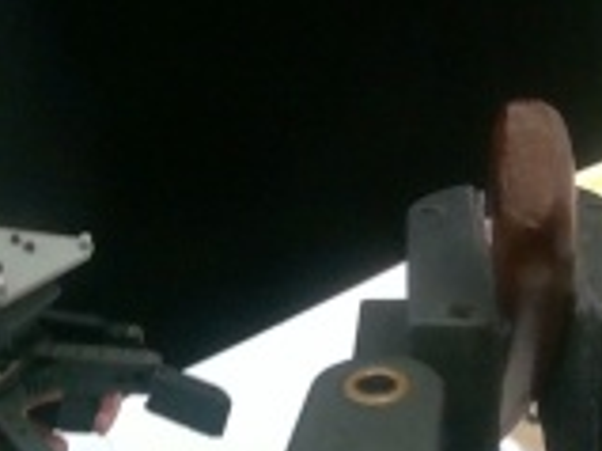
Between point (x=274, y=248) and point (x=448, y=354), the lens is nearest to point (x=448, y=354).
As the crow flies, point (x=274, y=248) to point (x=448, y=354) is 1.30 m.
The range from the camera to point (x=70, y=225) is 1.24 m.
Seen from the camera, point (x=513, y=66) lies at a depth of 1.46 m.
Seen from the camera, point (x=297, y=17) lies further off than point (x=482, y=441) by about 1.21 m.
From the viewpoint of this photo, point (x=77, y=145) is 1.22 m away.
